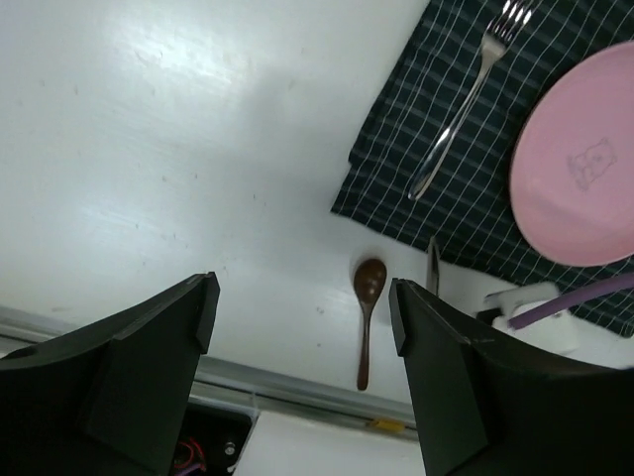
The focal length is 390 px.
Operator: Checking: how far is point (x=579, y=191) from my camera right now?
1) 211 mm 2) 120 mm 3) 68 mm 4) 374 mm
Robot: 4)
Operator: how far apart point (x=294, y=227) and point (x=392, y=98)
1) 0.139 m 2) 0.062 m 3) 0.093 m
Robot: 1)
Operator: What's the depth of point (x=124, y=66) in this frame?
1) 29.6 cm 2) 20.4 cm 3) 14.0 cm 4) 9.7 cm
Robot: 1)
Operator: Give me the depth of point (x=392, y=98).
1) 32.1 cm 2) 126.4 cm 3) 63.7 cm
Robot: 1)
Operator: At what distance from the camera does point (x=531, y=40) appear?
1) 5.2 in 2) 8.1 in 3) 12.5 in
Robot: 3)
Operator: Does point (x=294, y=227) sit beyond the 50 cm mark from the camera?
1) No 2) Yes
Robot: 1)
